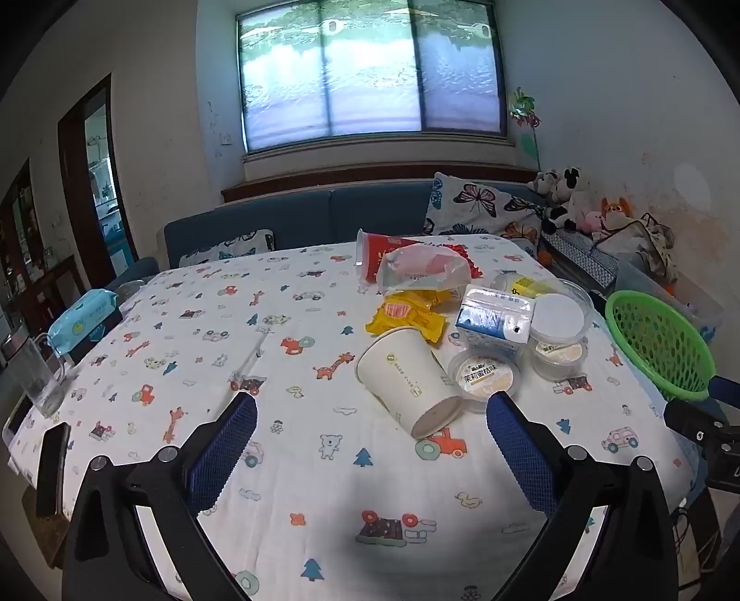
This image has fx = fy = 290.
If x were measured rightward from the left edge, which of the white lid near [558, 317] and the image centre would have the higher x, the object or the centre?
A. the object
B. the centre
A
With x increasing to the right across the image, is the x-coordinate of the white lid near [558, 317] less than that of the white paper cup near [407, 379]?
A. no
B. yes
A
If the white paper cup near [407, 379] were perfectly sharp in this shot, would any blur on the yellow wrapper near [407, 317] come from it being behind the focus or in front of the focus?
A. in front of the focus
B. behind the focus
B
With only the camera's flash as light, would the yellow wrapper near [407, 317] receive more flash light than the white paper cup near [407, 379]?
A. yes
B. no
B
